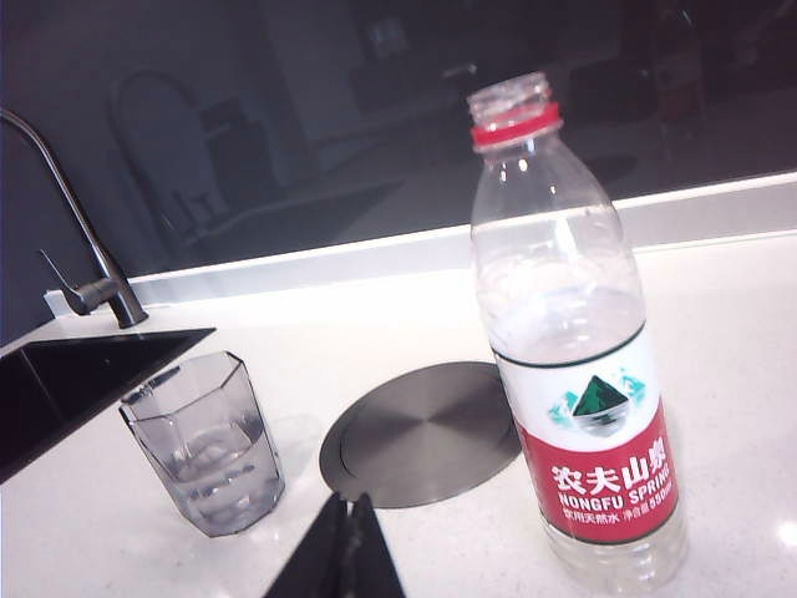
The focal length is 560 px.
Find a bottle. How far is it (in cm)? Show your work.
Pixel: (557, 279)
Opposite edges: (494, 355), (644, 318)
Apparent span = √((644 − 494)² + (355 − 318)²) = 154 px
Actual span ≈ 5.9 cm
Depth = focal length × actual span ÷ apparent span = 560 × 5.9 ÷ 154 = 21.5 cm
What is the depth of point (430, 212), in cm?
73.9
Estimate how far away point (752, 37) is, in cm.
51.7
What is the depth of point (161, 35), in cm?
79.0
